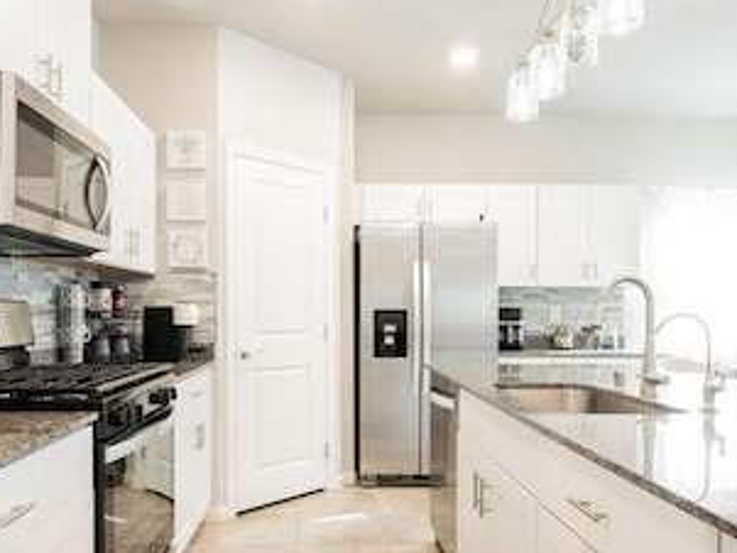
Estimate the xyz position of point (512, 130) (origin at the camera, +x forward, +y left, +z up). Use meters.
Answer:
(5.17, -1.10, 1.11)

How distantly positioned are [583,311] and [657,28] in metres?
2.11

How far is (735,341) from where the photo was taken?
5126 mm

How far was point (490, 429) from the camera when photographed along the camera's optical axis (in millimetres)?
2045

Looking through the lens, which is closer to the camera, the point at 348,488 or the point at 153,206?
the point at 153,206

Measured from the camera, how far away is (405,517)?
3424mm

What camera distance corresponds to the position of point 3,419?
140 centimetres

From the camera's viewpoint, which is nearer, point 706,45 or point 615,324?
point 706,45

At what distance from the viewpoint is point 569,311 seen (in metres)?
5.02

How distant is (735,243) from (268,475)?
3976 millimetres

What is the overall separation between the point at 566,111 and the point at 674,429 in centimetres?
412

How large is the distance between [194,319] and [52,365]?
96cm

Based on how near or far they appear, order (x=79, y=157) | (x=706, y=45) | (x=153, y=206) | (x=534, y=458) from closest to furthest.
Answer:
(x=534, y=458) < (x=79, y=157) < (x=153, y=206) < (x=706, y=45)

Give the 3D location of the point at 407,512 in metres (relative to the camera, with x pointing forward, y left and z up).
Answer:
(3.52, -0.21, -1.32)

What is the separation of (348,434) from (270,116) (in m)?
2.06

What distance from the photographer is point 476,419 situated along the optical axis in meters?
2.23

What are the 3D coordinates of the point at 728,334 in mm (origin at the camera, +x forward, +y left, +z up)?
(5134, -2742, -465)

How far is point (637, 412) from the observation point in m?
1.96

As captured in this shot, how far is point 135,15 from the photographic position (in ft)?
11.1

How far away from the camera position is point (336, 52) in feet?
12.7

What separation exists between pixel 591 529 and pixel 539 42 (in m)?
1.72

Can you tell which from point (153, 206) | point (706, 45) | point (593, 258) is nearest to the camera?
point (153, 206)

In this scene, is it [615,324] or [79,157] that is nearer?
[79,157]
